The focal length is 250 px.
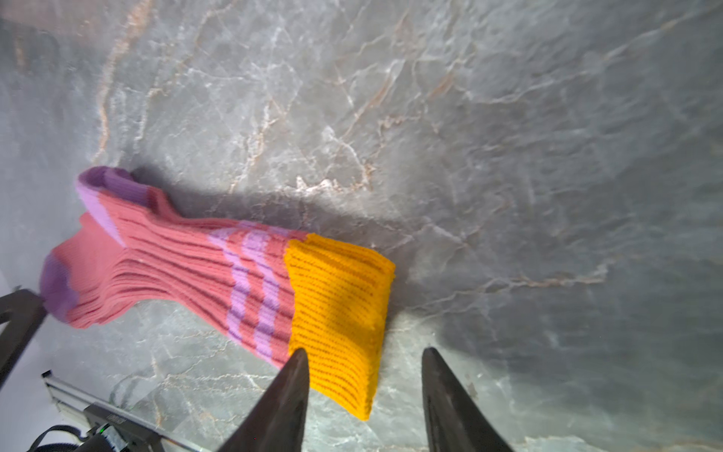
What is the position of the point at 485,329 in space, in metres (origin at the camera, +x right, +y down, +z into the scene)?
(0.046, 0.038, 0.095)

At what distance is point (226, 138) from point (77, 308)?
0.764ft

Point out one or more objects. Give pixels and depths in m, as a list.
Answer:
- mustard cuff [336, 304]: 0.106 m

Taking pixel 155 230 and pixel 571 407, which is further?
pixel 155 230

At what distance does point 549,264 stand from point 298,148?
0.101 m

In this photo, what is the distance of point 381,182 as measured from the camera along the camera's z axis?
0.098 meters

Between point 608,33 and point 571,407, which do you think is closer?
point 608,33

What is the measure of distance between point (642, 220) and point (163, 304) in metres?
0.271

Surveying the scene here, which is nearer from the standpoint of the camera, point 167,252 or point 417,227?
point 417,227

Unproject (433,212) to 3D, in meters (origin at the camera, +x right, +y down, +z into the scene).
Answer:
(0.026, -0.003, 0.092)

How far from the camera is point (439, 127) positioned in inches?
3.34

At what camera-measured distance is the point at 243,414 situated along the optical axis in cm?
18.6

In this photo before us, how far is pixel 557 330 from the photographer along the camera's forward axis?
0.085 meters

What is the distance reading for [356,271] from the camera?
0.099 m

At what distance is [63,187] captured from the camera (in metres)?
0.221

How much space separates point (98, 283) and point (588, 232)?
0.308 metres

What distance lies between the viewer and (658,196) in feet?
0.219

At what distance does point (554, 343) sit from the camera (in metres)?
0.086
